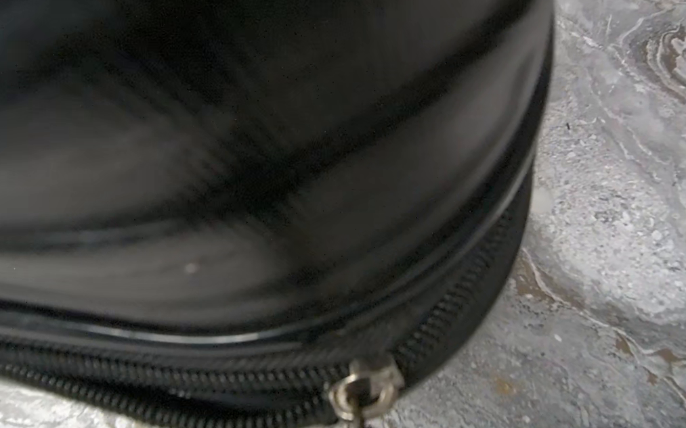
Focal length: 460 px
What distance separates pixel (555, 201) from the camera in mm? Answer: 197 mm
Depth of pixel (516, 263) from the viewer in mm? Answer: 190 mm
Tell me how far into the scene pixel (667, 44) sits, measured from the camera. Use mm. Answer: 217 mm
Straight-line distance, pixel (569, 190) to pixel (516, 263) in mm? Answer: 41 mm
